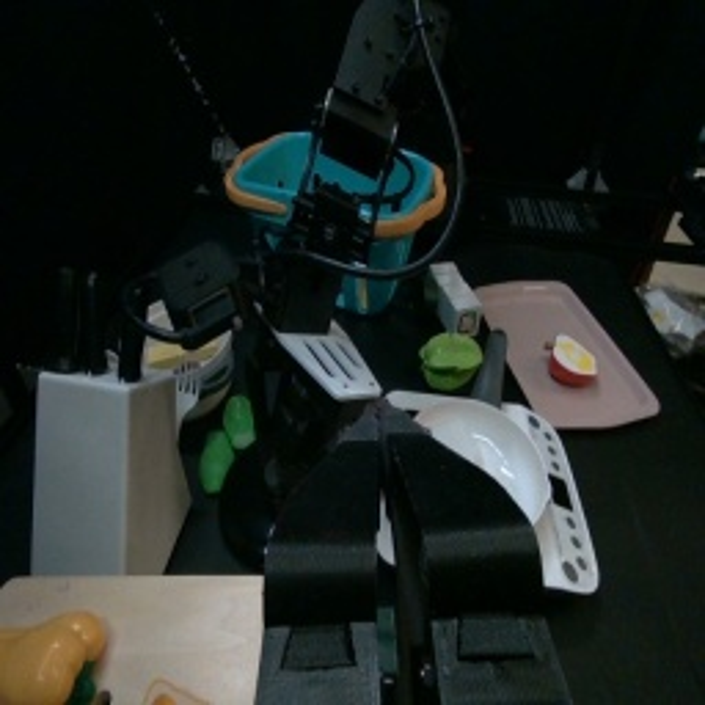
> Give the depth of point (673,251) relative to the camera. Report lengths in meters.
Looks like 0.799 meters.
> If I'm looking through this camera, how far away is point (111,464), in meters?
Looks like 0.327 meters.
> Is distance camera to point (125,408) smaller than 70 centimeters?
Yep.
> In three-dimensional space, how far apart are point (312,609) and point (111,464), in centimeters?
roughly 32.1 centimeters
